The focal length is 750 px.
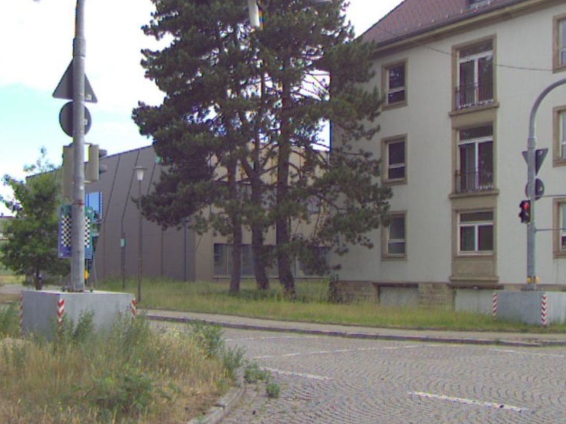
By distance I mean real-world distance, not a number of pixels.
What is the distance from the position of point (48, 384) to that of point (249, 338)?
8671 millimetres

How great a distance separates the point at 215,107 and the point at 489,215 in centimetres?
1228

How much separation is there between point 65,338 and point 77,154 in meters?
3.56

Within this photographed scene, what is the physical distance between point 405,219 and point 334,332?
18957 millimetres

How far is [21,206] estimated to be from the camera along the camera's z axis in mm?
37293

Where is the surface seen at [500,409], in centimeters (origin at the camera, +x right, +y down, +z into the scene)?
(227, 203, 837)

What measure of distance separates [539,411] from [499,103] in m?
26.5

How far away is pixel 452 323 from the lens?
21117 millimetres

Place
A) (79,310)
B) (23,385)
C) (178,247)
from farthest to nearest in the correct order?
(178,247) > (79,310) > (23,385)

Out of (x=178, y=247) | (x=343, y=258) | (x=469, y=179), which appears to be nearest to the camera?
(x=469, y=179)

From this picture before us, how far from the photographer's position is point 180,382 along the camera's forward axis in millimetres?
8358

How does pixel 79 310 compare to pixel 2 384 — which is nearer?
pixel 2 384

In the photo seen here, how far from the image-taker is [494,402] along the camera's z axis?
884 cm

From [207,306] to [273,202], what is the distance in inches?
303

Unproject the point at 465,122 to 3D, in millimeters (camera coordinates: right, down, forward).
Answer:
(8067, -3838, 36490)

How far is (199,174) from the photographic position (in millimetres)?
36527

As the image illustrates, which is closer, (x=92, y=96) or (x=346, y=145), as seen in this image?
(x=92, y=96)

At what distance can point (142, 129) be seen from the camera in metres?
37.1

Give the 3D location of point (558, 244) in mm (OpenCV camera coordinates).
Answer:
(10513, 1292, 31454)

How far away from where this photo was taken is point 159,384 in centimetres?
763

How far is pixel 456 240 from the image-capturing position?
36380mm

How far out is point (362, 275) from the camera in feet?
125

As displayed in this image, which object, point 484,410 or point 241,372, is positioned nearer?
point 484,410
